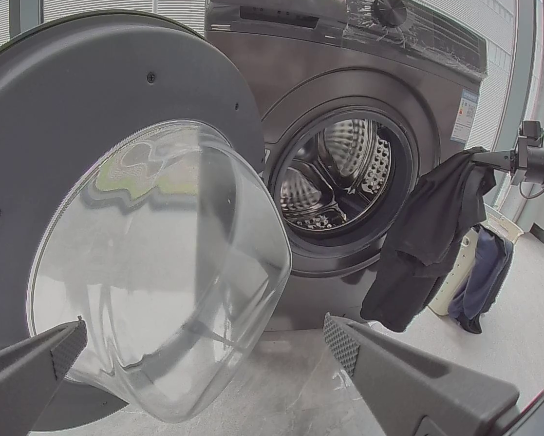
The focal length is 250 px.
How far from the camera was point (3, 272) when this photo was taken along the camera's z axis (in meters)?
0.088

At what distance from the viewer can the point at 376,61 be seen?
0.388 metres

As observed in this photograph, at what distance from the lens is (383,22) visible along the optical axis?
347 mm

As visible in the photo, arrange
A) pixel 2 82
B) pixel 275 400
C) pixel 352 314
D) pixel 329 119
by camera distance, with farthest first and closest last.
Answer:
1. pixel 352 314
2. pixel 275 400
3. pixel 329 119
4. pixel 2 82

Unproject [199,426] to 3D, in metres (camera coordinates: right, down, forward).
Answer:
(-0.129, 0.472, 0.468)

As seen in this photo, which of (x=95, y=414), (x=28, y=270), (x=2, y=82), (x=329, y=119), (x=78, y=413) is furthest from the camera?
(x=329, y=119)

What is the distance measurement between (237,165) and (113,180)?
13.3 centimetres

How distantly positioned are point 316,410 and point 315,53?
2.484ft

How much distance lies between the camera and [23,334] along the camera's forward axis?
10.9 centimetres

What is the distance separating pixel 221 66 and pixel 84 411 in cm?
38.8

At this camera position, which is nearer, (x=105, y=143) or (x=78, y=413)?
(x=105, y=143)

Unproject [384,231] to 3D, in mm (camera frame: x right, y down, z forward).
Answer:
(268, 34, 602)

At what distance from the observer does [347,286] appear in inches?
26.65

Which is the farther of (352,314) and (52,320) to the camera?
(352,314)

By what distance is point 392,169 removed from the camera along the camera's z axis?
1.879 ft

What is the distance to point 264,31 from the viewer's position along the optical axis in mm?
326

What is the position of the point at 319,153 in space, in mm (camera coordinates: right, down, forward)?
(149, -194, 779)

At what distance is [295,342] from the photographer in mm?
728

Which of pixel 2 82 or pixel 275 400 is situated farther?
pixel 275 400

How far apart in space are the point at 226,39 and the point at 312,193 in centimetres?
59.9

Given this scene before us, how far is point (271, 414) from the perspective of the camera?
21.08 inches

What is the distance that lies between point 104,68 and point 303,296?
646 mm

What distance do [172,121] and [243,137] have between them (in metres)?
0.134
